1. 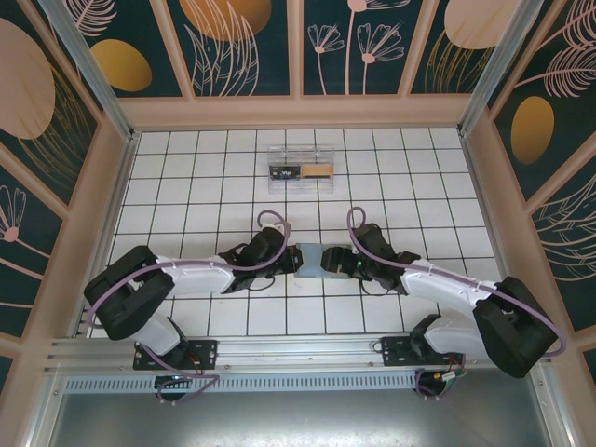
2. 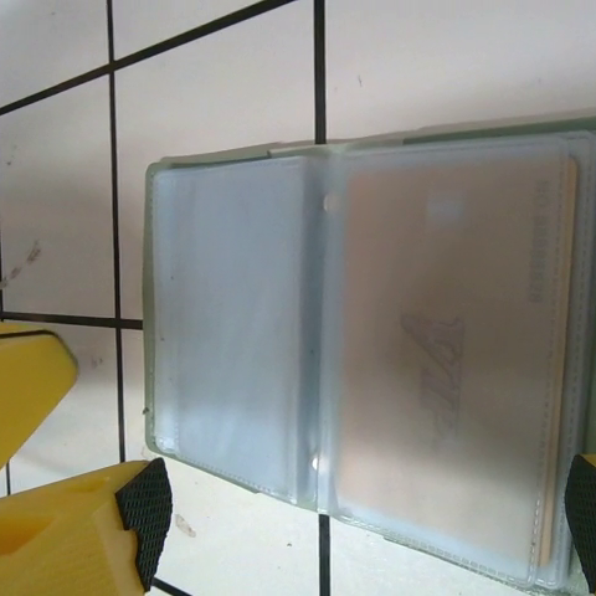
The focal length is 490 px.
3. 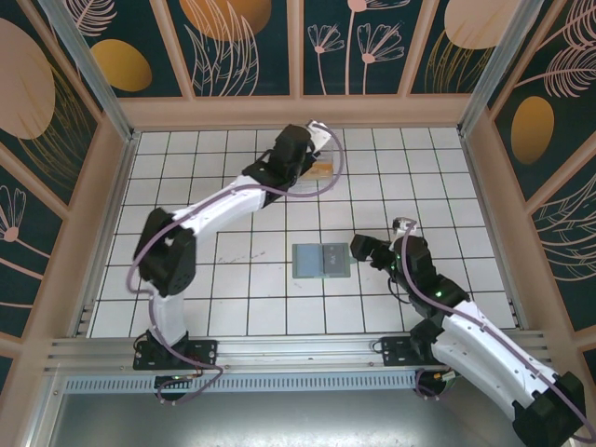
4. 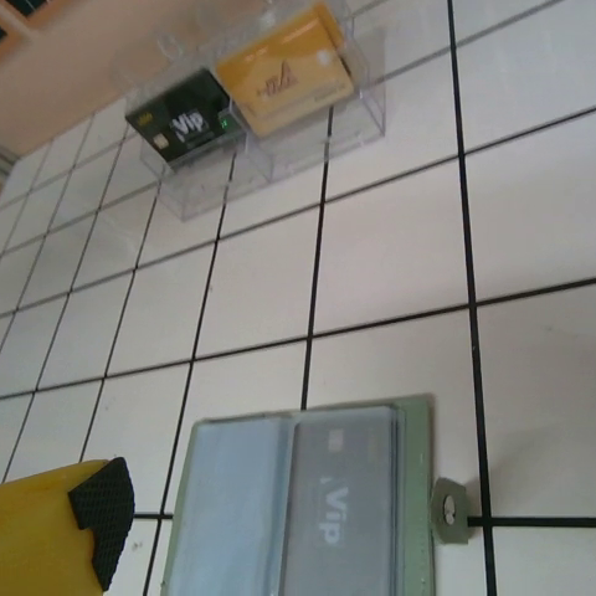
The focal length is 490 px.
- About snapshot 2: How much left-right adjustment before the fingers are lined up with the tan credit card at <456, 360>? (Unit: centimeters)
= 2.1 to the right
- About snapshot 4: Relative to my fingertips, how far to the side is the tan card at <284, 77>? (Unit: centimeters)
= 5.2 to the left
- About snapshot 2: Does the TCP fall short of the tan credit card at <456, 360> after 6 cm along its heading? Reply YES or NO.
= NO
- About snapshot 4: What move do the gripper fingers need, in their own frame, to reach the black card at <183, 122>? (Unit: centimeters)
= 13.7 to the left; 2.9 up; 33.1 forward
